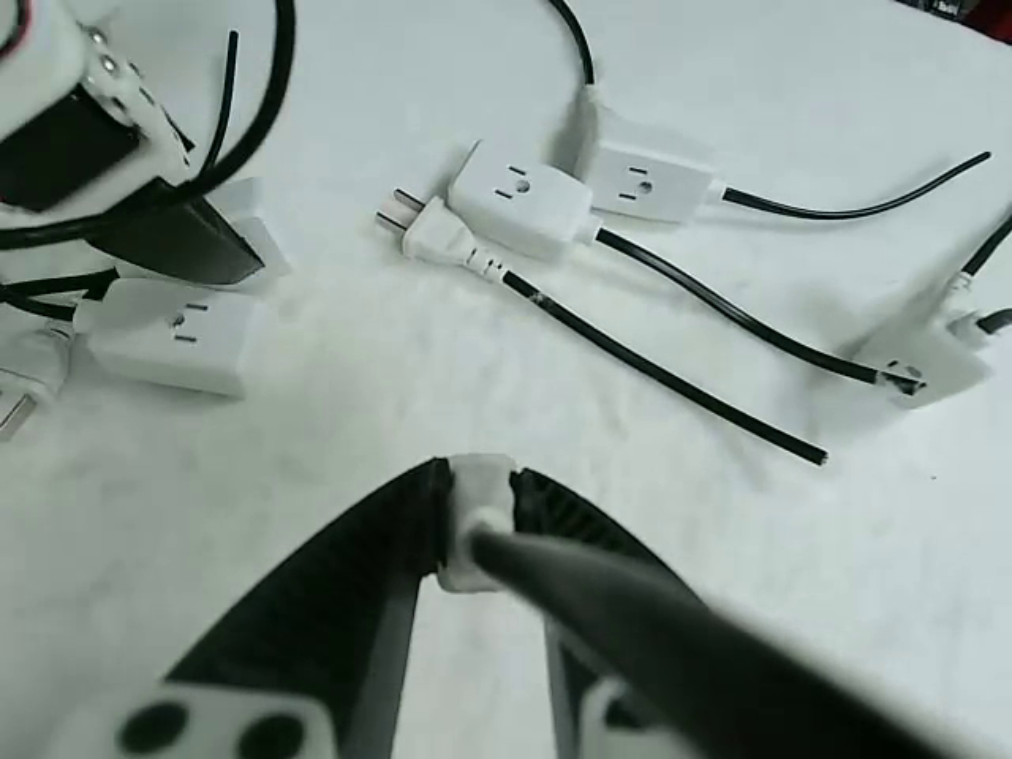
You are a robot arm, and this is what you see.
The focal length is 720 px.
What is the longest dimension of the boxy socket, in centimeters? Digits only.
5.0
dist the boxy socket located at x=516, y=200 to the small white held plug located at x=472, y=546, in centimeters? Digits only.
17.1
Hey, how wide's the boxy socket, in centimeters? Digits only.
3.2
